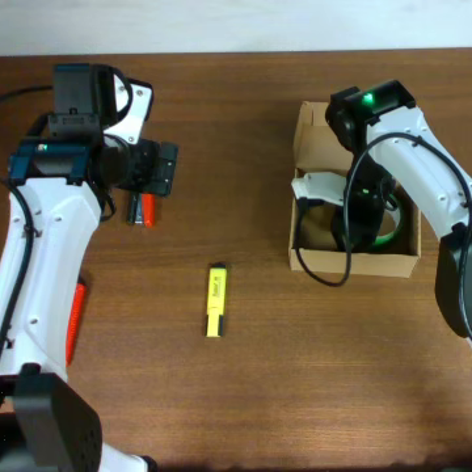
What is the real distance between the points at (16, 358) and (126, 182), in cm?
33.1
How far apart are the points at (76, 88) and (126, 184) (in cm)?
16.1
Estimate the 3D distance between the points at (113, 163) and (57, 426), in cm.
26.0
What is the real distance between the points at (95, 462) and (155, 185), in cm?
35.8
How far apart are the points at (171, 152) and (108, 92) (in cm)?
14.4
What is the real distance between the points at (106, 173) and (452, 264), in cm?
33.4
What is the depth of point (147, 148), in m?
0.716
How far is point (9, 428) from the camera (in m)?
0.457
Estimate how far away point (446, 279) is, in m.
0.593
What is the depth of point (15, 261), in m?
0.471
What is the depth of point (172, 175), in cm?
74.3
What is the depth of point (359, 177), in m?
0.773
